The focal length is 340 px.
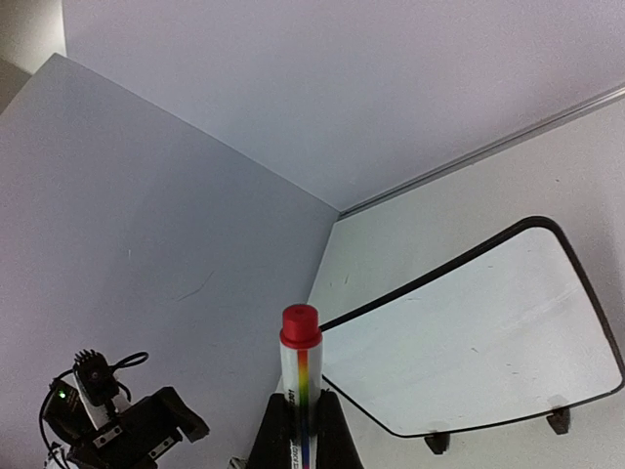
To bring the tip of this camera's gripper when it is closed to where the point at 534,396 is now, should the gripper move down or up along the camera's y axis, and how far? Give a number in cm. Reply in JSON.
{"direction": "down", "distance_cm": 9.7}

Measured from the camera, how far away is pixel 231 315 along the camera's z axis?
2.634ft

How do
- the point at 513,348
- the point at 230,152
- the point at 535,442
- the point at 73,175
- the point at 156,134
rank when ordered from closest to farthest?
the point at 513,348 → the point at 535,442 → the point at 73,175 → the point at 156,134 → the point at 230,152

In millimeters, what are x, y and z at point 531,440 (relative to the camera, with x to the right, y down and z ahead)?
(234, 212, 248)

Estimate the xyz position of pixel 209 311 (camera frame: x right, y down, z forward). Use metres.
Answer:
(-0.233, 0.183, 0.778)

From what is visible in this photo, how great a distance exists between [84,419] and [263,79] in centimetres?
63.9

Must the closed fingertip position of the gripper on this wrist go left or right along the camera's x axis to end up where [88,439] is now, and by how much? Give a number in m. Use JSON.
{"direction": "left", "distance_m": 0.220}

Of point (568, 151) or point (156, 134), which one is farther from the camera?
point (156, 134)

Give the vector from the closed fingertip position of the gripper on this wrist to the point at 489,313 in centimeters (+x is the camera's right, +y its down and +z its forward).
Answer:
(13.1, 0.5, 12.0)

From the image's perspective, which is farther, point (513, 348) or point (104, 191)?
point (104, 191)

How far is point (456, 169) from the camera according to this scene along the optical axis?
606 mm

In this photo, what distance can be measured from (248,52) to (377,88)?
24.8cm

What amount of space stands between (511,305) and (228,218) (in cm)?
74.0

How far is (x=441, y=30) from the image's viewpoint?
395 mm

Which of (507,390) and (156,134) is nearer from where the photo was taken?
(507,390)

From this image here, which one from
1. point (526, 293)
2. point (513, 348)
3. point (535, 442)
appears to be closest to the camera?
point (526, 293)

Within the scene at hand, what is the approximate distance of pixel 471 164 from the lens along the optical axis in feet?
1.805

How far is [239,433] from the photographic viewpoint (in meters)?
0.739

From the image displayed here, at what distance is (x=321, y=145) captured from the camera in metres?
0.747

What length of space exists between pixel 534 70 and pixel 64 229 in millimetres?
967

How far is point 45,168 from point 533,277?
36.48 inches

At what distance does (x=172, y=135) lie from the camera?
0.818 metres

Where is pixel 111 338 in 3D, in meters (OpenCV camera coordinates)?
(-0.441, 0.234, 0.654)

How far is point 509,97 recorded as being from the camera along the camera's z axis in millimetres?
441

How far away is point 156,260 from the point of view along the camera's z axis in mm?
743

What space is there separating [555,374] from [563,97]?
42.0 centimetres

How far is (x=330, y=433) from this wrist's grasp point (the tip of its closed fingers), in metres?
0.024
